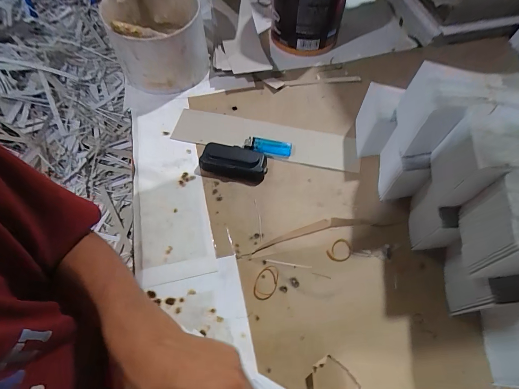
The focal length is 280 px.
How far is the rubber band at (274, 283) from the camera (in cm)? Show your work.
Endpoints: (270, 265), (261, 301)
Actual size ≈ 4.9 cm
Size in pixels = √((270 - 261)² + (301 - 265)²) = 37 px
Distance = focal length · actual size / size in pixels = 280 · 4.9 / 37 = 37.1 cm
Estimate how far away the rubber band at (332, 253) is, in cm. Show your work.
Endpoints: (348, 241), (331, 260)
Actual size ≈ 3.7 cm
Size in pixels = √((348 - 331)² + (260 - 241)²) = 25 px
Distance = focal length · actual size / size in pixels = 280 · 3.7 / 25 = 41.4 cm
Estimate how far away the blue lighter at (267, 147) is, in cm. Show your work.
Endpoints: (244, 143), (291, 151)
Actual size ≈ 8.2 cm
Size in pixels = √((291 - 244)² + (151 - 143)²) = 48 px
Distance = focal length · actual size / size in pixels = 280 · 8.2 / 48 = 47.8 cm
